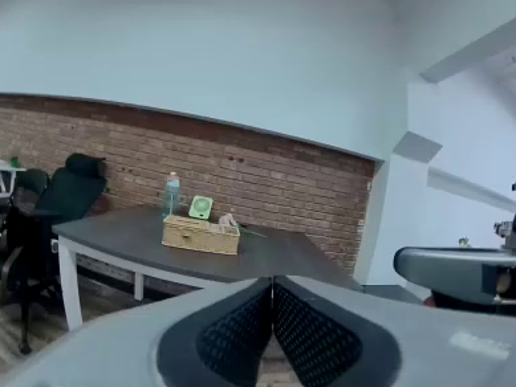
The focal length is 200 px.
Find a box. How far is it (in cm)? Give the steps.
Position in the image: (182, 232)
Edge pixels: (163, 229), (238, 241)
Span in pixels = √((238 − 163)² + (241 − 229)²) = 76 px
Real span ≈ 30.4 cm
Distance from the camera = focal length × real span / span in pixels = 200 × 30.4 / 76 = 80.0 cm
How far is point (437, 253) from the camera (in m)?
0.11
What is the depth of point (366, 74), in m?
1.45
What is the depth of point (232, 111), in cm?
128.9
